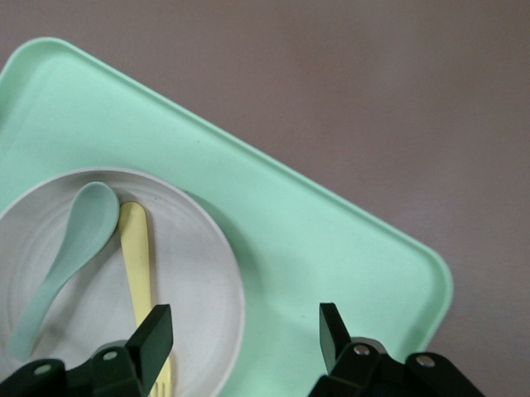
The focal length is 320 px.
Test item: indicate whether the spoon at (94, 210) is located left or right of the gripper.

left

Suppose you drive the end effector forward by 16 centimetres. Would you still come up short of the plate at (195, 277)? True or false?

false

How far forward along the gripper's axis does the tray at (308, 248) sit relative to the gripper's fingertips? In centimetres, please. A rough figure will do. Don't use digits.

nine centimetres

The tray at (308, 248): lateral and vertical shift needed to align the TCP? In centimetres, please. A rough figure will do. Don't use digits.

four centimetres right, one centimetre up

